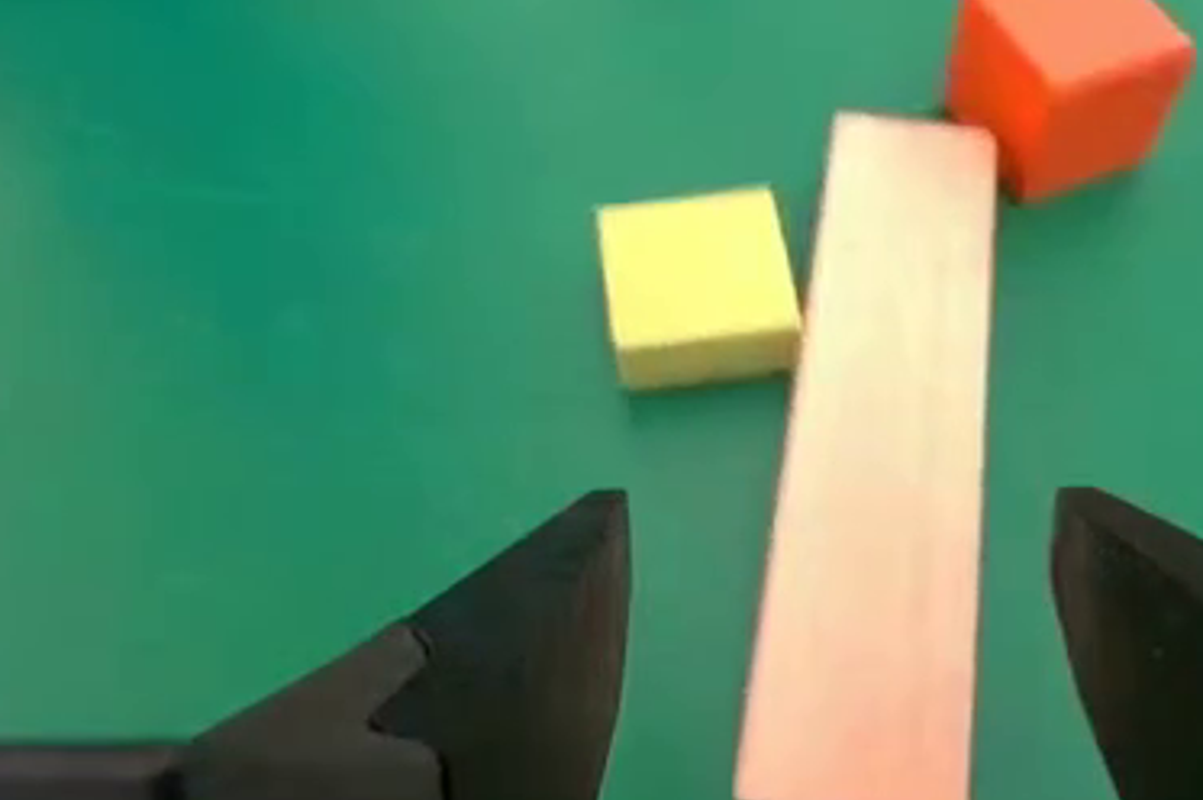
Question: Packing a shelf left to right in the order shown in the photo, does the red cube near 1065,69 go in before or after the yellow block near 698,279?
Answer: after

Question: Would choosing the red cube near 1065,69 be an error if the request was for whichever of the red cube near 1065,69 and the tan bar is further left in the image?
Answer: yes

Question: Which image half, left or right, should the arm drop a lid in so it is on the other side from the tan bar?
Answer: left

